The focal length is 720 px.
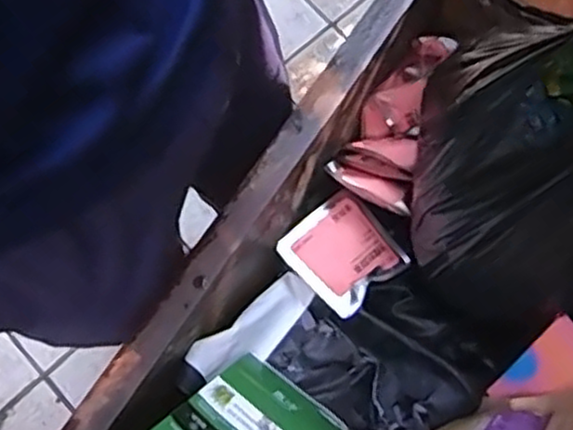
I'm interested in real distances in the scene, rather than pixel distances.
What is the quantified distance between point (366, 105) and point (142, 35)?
1.347 ft

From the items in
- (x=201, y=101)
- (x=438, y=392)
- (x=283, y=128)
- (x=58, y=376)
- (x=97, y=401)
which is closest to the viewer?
(x=201, y=101)

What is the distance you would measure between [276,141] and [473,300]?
284 mm

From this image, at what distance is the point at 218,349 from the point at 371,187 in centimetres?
21.4

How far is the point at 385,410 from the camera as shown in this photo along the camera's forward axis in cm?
69.9

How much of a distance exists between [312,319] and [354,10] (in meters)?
0.906

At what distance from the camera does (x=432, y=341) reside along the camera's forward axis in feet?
2.312

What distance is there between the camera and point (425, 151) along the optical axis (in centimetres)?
56.1

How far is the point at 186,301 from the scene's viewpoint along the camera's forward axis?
1.870ft

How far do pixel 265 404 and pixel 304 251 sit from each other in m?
0.158

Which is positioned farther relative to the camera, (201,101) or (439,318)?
(439,318)

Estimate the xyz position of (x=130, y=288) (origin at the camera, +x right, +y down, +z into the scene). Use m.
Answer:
(-0.109, 0.052, 0.514)

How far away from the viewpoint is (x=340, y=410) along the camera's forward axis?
69.8 centimetres

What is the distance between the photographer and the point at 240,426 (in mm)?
606

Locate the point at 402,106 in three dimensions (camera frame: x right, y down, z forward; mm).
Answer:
(119, -110, 733)

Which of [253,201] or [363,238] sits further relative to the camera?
[363,238]

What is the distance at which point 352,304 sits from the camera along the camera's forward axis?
0.700 metres

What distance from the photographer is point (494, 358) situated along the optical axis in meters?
0.693

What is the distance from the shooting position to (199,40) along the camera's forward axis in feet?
1.324

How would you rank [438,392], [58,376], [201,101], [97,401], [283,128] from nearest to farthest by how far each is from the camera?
1. [201,101]
2. [97,401]
3. [283,128]
4. [438,392]
5. [58,376]

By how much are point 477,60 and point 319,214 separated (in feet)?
0.928

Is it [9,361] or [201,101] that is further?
[9,361]

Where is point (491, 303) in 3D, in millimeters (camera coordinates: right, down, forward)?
(213, 91, 724)
